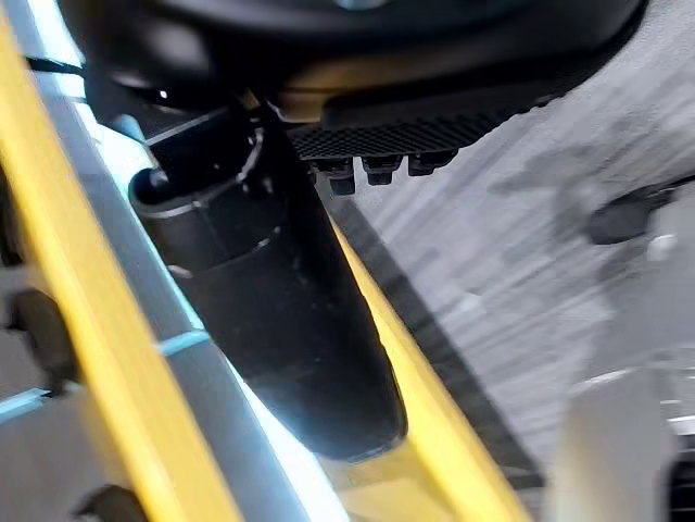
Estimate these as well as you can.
Query: What's the camera depth reading for the point at (x=504, y=303)? Reply in plain English.
Result: From the viewpoint of this photo, the point at (x=504, y=303) is 71.6 cm away.
Query: What's the depth to the point at (x=531, y=270)? Reply in plain English.
Result: The point at (x=531, y=270) sits 66.2 cm from the camera.
Query: What distance is the point at (x=556, y=131) from the camera at? Reply in plain English.
Result: As far as I can tell, the point at (x=556, y=131) is 58.0 cm from the camera.
Query: Which of these is closer to the viewer: the point at (x=645, y=160) or the point at (x=220, y=195)? Reply in plain English.
Result: Between the point at (x=645, y=160) and the point at (x=220, y=195), the lens is nearest to the point at (x=220, y=195).
Query: I want to know how far the point at (x=330, y=271) is from the camera. Reply in plain English.
Result: The camera is separated from the point at (x=330, y=271) by 6.6 cm.
Query: From where this photo was taken, how far away is the point at (x=528, y=418)? Reply in plain English.
Result: Measured from the camera, the point at (x=528, y=418) is 73.6 cm away.
